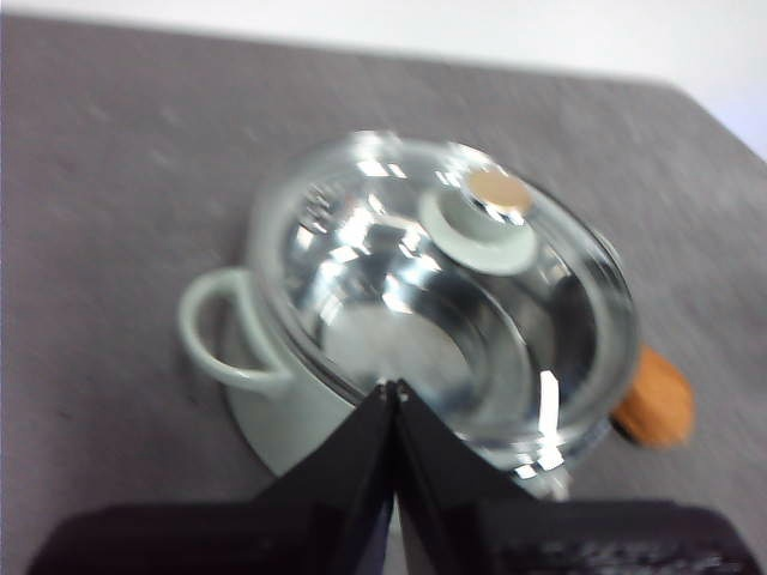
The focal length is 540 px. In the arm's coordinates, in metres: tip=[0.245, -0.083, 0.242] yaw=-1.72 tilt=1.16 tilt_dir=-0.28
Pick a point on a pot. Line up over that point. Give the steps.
Pot: at (277, 409)
Where the gripper would land: below the image
Gap right in the image ≈ -0.021 m
Gap up in the image ≈ 0.082 m
Image right, in the arm's axes = (cos(yaw), sin(yaw)) = (cos(-1.72), sin(-1.72)) = (-0.149, -0.989)
Image up, in the arm's axes = (-sin(yaw), cos(yaw)) = (0.989, -0.149)
Move = gap right * image right + gap up * image up = -0.021 * (-0.149, -0.989) + 0.082 * (0.989, -0.149) = (0.084, 0.009) m
New position = tip + move = (0.245, -0.083) + (0.084, 0.009) = (0.329, -0.074) m
Length of the move = sqrt(0.084^2 + 0.009^2) = 0.084 m
Already lined up (within 0.02 m)? 0.084 >= 0.02, so no
